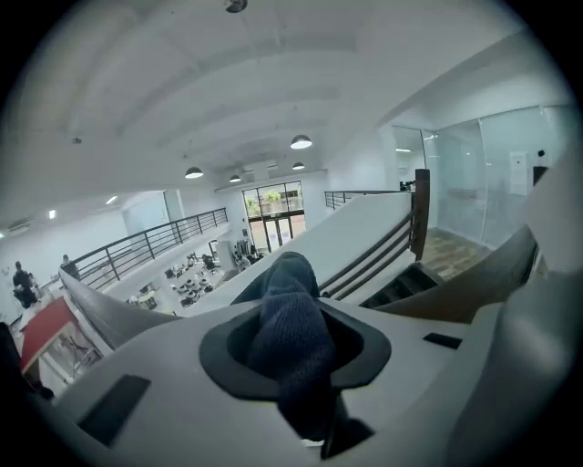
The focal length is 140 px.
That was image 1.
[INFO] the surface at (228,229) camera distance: 21.3 ft
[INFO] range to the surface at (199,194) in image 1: 16.9 ft
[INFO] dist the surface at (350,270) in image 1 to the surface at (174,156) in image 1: 18.1 ft
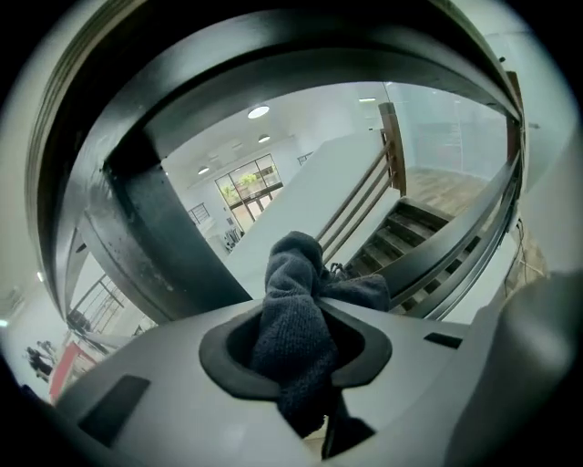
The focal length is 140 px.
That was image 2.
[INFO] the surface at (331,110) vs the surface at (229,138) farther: the surface at (229,138)
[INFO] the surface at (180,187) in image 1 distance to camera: 13.6 ft
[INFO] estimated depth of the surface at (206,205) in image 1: 18.3 ft
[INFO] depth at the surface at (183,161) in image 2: 13.1 ft
